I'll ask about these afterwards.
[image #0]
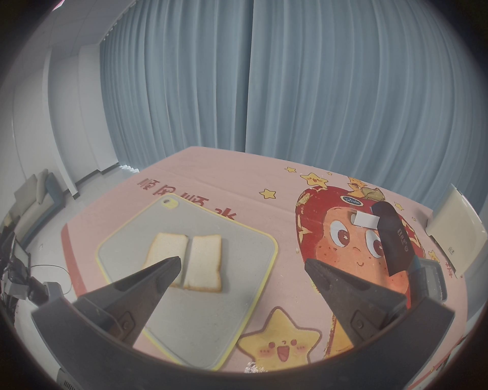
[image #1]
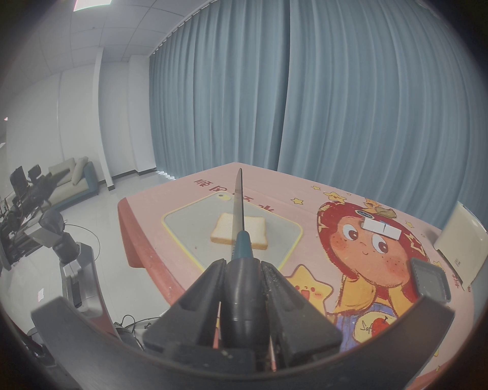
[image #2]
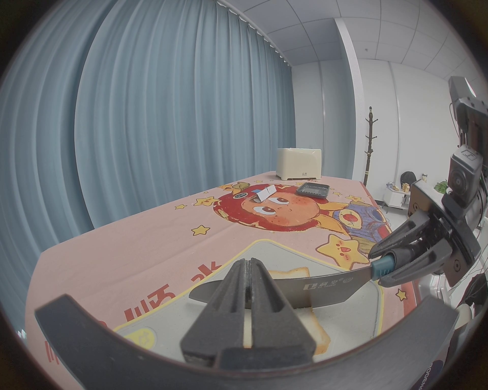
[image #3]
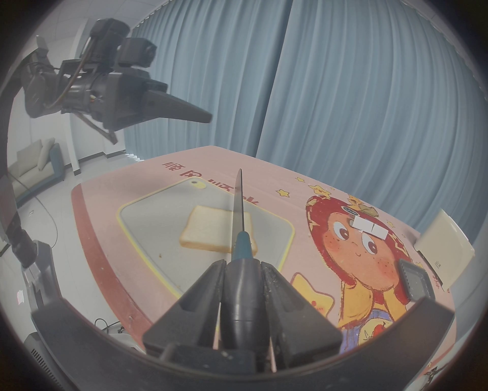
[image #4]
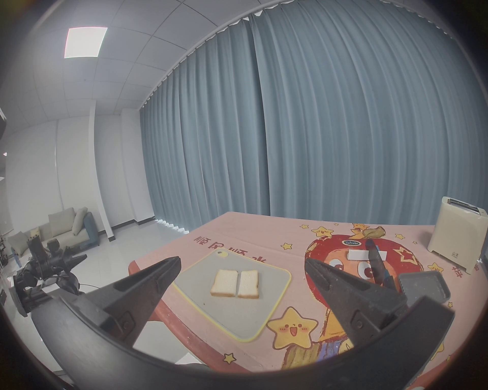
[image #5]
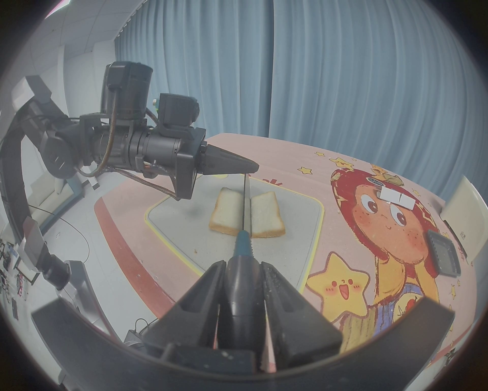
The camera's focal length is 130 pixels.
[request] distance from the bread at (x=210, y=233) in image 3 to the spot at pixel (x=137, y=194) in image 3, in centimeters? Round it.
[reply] That's roughly 18 cm.
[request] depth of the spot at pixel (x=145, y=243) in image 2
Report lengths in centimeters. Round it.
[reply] 21 cm from the camera.
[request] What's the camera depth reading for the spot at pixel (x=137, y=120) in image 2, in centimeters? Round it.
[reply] 61 cm from the camera.
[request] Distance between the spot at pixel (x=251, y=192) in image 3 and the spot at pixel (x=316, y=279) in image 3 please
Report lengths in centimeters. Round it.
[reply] It comes to 22 cm.
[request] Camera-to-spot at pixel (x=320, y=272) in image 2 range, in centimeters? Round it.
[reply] 14 cm or so.
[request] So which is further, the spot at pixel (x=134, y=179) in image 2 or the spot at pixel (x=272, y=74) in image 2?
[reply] The spot at pixel (x=272, y=74) in image 2 is further.
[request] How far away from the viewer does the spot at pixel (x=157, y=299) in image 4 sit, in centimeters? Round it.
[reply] 6 cm or so.
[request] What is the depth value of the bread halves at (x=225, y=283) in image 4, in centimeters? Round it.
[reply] Roughly 27 cm.
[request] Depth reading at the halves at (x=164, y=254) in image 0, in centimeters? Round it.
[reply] About 15 cm from the camera.
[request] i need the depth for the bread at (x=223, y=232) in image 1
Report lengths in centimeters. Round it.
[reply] It's roughly 23 cm from the lens.
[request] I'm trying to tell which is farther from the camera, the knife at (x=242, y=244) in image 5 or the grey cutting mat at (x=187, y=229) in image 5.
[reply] The grey cutting mat sits farther back.
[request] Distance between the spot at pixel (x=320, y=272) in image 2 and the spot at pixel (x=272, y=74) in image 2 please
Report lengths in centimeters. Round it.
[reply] roughly 255 cm
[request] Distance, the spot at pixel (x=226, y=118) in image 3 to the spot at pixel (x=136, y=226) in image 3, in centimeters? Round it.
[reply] Looks like 116 cm.
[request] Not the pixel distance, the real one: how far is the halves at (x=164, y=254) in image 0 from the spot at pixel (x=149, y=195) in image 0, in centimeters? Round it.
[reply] That's roughly 19 cm.
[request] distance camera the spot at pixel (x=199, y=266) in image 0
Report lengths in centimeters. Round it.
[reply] Roughly 15 cm.
